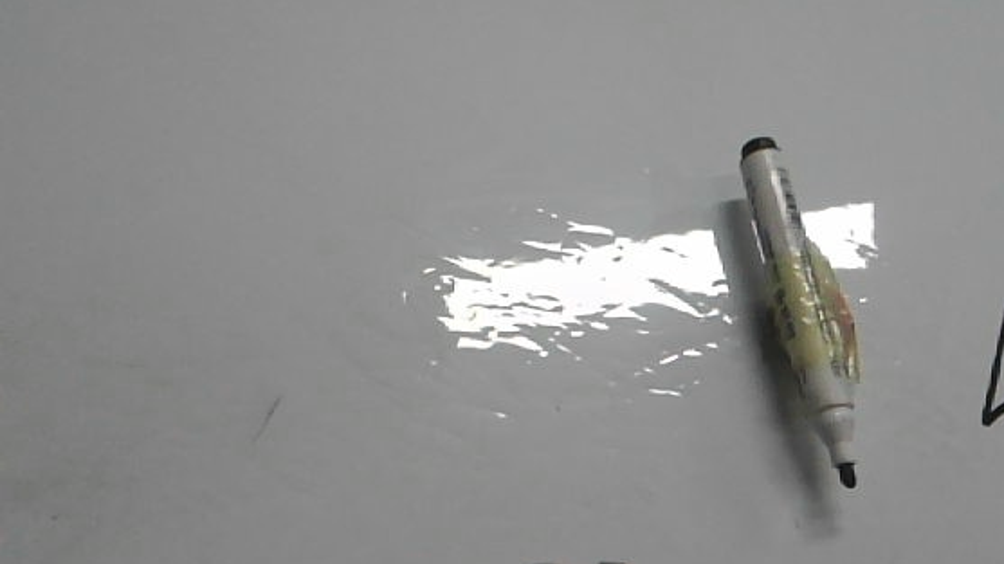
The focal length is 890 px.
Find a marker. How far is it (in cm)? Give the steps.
Location: (806, 303)
Edge pixels: (773, 324), (842, 297)
Span in pixels = √((842 − 773)² + (324 − 297)²) = 74 px
Actual span ≈ 2.5 cm
Distance = focal length × actual span ÷ span in pixels = 890 × 2.5 ÷ 74 = 30.1 cm
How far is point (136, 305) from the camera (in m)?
0.277
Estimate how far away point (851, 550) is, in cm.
27.1
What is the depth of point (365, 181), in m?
0.303
